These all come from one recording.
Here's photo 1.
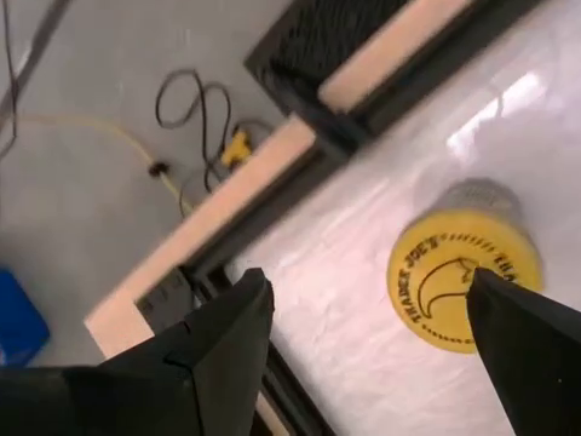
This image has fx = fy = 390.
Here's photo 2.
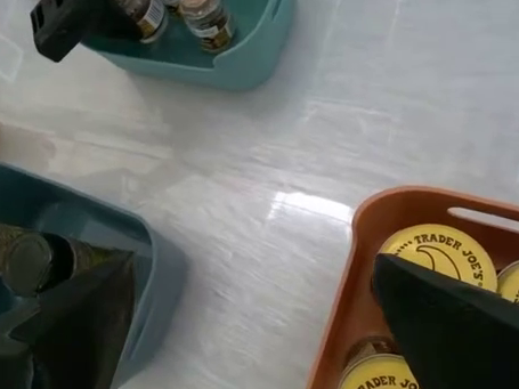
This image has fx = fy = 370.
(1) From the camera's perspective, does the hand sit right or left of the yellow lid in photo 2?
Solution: left
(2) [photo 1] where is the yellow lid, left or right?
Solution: right
